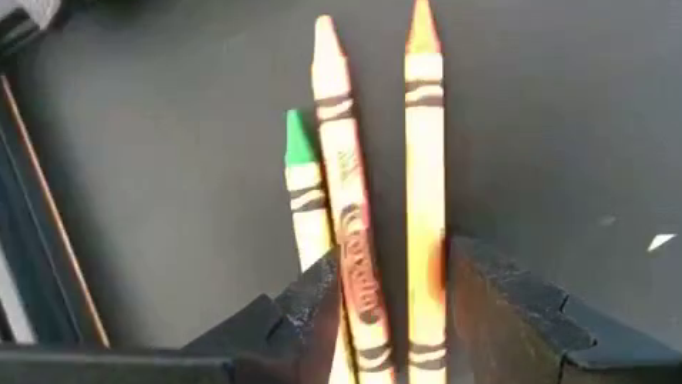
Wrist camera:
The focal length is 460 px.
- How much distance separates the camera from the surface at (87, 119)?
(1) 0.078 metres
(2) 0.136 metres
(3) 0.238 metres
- 2
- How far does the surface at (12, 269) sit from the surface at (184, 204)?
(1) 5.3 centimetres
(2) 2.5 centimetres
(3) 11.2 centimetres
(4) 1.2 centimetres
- 1
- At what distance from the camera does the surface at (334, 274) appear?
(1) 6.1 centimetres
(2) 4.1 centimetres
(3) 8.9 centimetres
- 3
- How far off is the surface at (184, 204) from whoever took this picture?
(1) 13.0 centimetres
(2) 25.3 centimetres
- 1
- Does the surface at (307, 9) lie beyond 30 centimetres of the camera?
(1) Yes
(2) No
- 2
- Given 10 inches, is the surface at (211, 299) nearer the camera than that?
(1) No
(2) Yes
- 2
